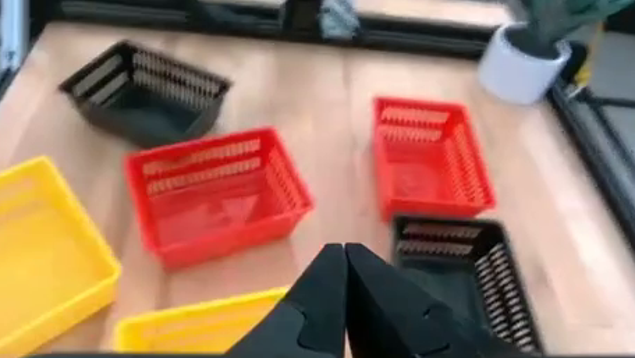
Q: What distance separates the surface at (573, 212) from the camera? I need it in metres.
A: That's 0.526 m.
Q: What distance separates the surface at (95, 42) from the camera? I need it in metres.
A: That's 0.594 m.
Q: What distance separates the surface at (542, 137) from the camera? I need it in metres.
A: That's 0.607 m.
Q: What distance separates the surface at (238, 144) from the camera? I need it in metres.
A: That's 0.453 m.
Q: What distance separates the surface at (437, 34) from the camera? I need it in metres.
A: That's 0.708 m.
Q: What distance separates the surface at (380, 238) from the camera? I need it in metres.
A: That's 0.460 m.
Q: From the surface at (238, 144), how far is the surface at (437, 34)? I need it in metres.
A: Close to 0.413 m.
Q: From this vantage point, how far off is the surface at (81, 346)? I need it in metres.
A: The surface at (81, 346) sits about 0.346 m away.
